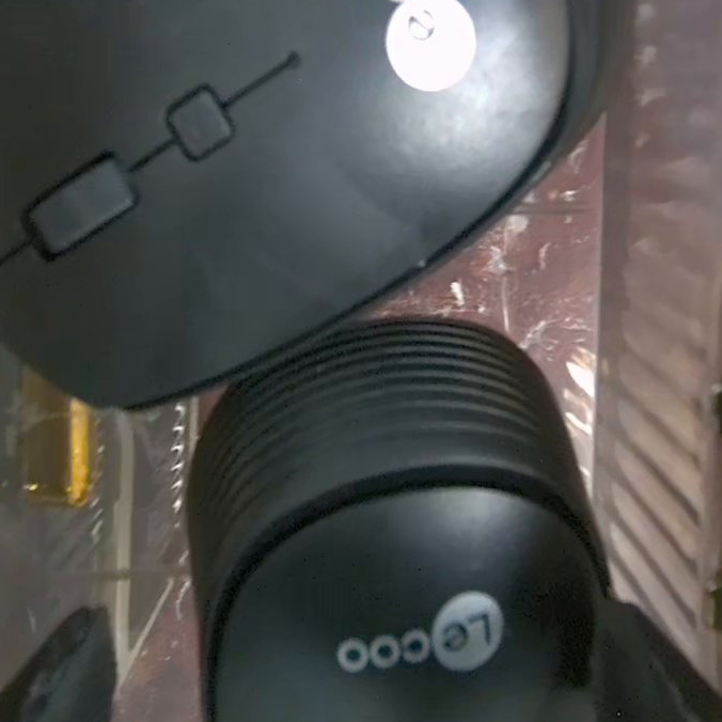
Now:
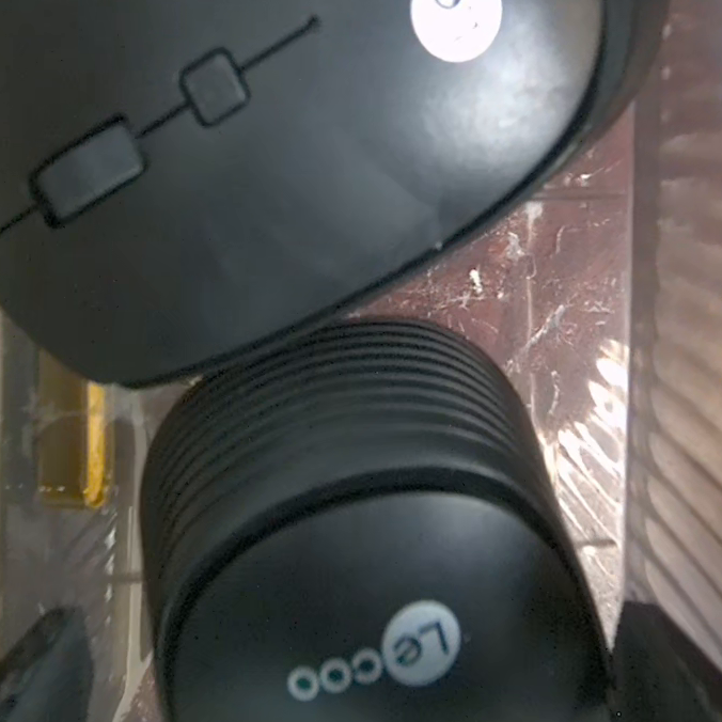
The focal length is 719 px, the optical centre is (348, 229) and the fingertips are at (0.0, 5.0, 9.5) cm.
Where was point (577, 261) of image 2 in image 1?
[559, 276]
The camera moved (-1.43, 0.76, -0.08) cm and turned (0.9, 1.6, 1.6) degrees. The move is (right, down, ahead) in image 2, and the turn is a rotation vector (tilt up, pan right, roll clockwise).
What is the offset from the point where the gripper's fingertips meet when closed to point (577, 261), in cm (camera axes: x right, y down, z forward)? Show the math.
Match in image 1: (559, 276)
Lens distortion: small
Corrected for the turn = (559, 276) rotated by (-0.9, -1.6, -1.6) degrees = (539, 281)
Shift in x = 539 - 577 = -38 px
Pixels from centre = 539 - 348 = 191 px
Depth = (focal length · move right - pixels from centre · move ahead) / shift = (719 · (-1.43) - 191 · (-0.08)) / (-38) = (-1028.17 - (-15.28)) / (-38) = -1012.89 / (-38) = 26.7 cm
Right of the camera = (x - centre x) · depth / focal length = (577 - 348) · 26.7 / 719 = 8.5 cm
Down from the camera = (y - centre y) · depth / focal length = (261 - 229) · 26.7 / 719 = 1.2 cm
Offset = (right, down, depth) - fingertips = (8.5, 1.2, 26.7) - (0.0, 5.0, 9.5) = (8.5, -3.8, 17.2) cm
Between the fingers? no
